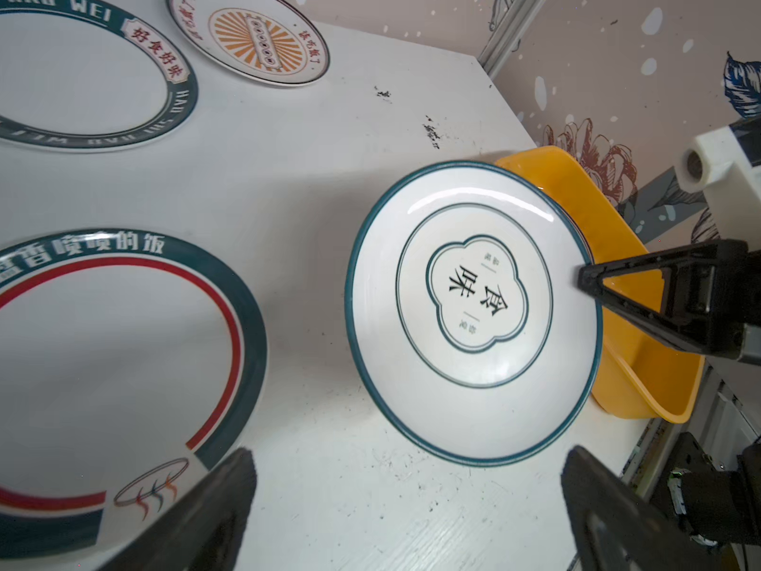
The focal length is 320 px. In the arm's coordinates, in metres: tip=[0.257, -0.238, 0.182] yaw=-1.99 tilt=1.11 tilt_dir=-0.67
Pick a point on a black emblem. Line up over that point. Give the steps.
Black emblem: at (472, 312)
Going straight down, the gripper lands at: (294, 488)
Gap right in the image ≈ 0.078 m
Gap up in the image ≈ 0.091 m
Image right, in the arm's axes = (cos(yaw), sin(yaw)) = (cos(-1.99), sin(-1.99)) = (-0.407, -0.913)
Image up, in the arm's axes = (-sin(yaw), cos(yaw)) = (0.913, -0.407)
Move = gap right × image right + gap up × image up = 0.078 × (-0.407, -0.913) + 0.091 × (0.913, -0.407) = (0.051, -0.108) m
Goal = tip + move = (0.257, -0.238) + (0.051, -0.108) = (0.308, -0.346) m
Distance to move = √(0.051² + (-0.108)²) = 0.119 m
Lined up to begin with (within 0.02 m)? 0.119 ≥ 0.02, so no
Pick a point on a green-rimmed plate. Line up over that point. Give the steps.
Green-rimmed plate: at (77, 365)
Going straight down, the gripper lands at: (294, 488)
Gap right in the image ≈ -0.142 m
Gap up in the image ≈ 0.060 m
Image right, in the arm's axes = (cos(yaw), sin(yaw)) = (cos(-1.99), sin(-1.99)) = (-0.407, -0.913)
Image up, in the arm's axes = (-sin(yaw), cos(yaw)) = (0.913, -0.407)
Move = gap right × image right + gap up × image up = -0.142 × (-0.407, -0.913) + 0.060 × (0.913, -0.407) = (0.113, 0.105) m
Goal = tip + move = (0.257, -0.238) + (0.113, 0.105) = (0.370, -0.133) m
Distance to move = √(0.113² + 0.105²) = 0.154 m
Lined up to begin with (within 0.02 m)? 0.154 ≥ 0.02, so no
